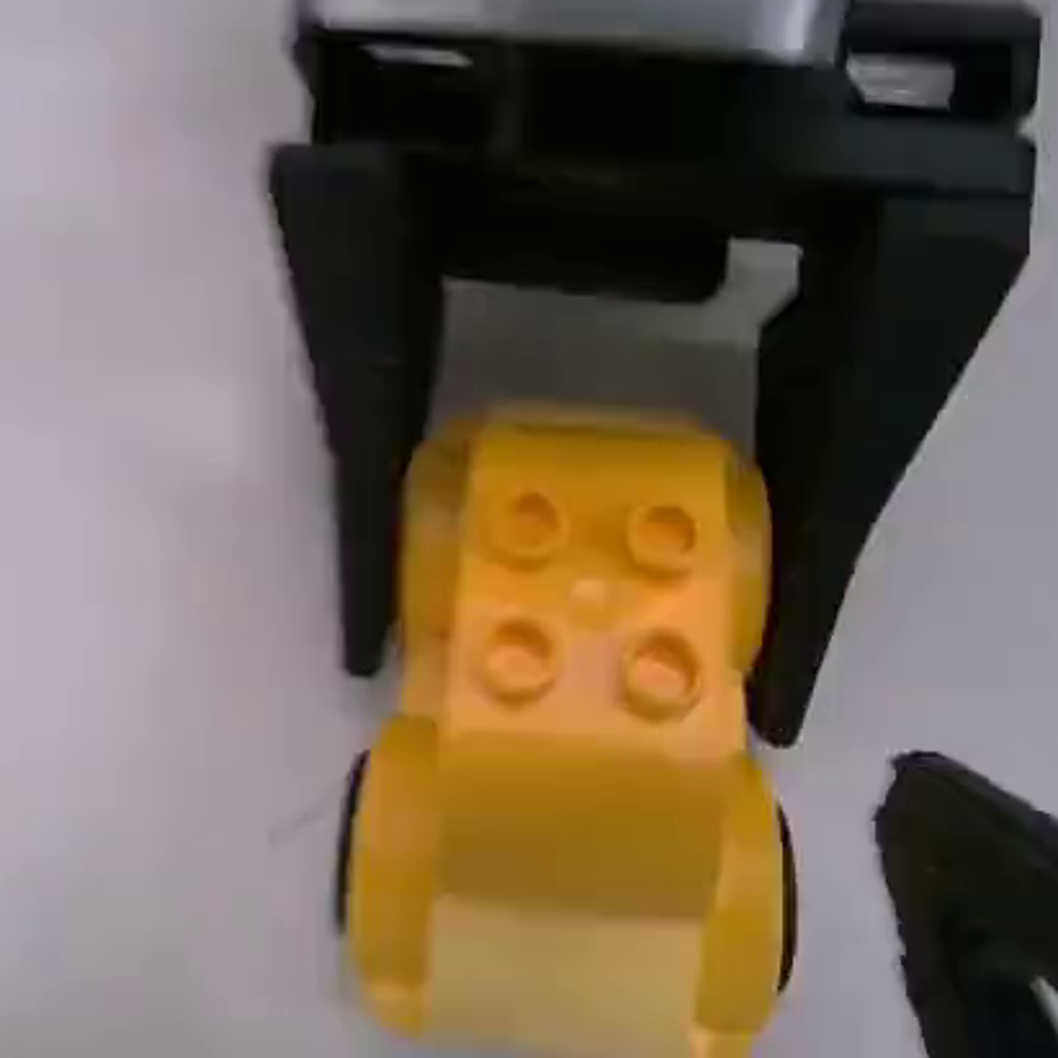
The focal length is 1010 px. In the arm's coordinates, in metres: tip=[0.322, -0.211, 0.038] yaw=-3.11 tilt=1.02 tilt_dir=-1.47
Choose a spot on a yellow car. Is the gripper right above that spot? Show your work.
Yellow car: at (595, 711)
Going straight down, the gripper lands at: (450, 877)
Offset right in the picture ≈ 0.020 m
Offset up in the picture ≈ 0.017 m
Picture right, in the arm's axes = (cos(yaw), sin(yaw)) = (cos(-3.11), sin(-3.11)) = (-1.000, -0.032)
Picture up, in the arm's axes = (-sin(yaw), cos(yaw)) = (0.032, -1.000)
Move = offset right × picture right + offset up × picture up = 0.020 × (-1.000, -0.032) + 0.017 × (0.032, -1.000) = (-0.019, -0.018) m
Goal = tip + move = (0.322, -0.211) + (-0.019, -0.018) = (0.303, -0.229) m
Distance to move = √((-0.019)² + (-0.018)²) = 0.026 m
Lined up (within 0.02 m)? 0.026 ≥ 0.02, so no
